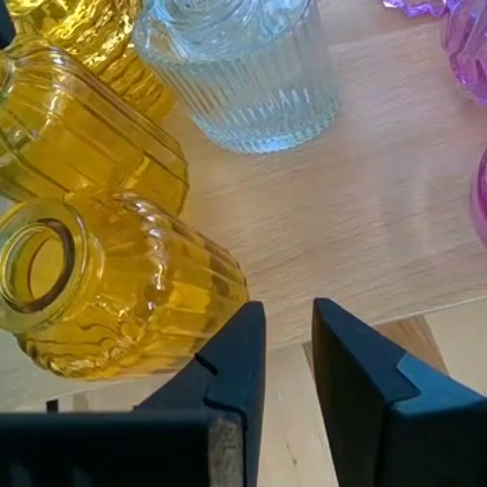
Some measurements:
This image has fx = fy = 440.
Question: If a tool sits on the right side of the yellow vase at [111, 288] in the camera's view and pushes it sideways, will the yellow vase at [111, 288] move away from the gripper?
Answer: yes

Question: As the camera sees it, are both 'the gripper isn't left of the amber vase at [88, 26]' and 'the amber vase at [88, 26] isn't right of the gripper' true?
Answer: yes

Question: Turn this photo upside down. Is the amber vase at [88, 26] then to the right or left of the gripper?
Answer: right

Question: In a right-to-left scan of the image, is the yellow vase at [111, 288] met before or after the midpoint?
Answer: after

